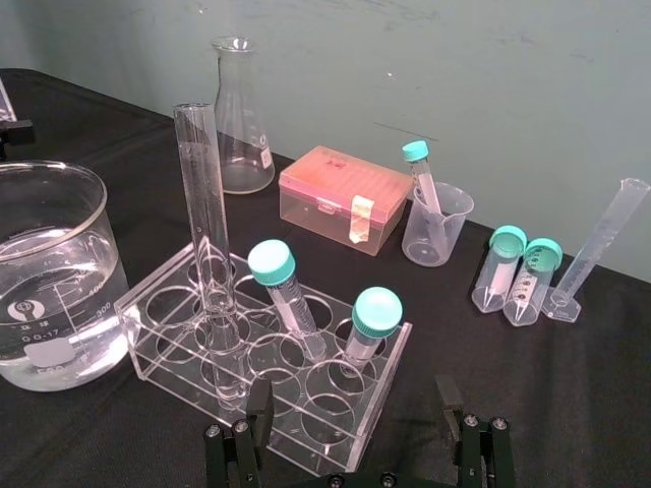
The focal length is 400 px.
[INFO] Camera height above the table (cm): 25.3
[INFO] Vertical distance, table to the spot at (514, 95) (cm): 8.4
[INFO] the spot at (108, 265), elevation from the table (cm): 8.2
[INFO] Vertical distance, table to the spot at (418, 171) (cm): 8.7
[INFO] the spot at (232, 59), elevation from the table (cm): 13.8
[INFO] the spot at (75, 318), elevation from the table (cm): 6.2
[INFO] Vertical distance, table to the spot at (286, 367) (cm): 0.0
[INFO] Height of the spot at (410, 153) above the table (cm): 10.3
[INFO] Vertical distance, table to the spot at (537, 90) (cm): 9.9
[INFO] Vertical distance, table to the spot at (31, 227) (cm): 7.5
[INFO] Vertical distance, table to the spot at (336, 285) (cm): 0.0
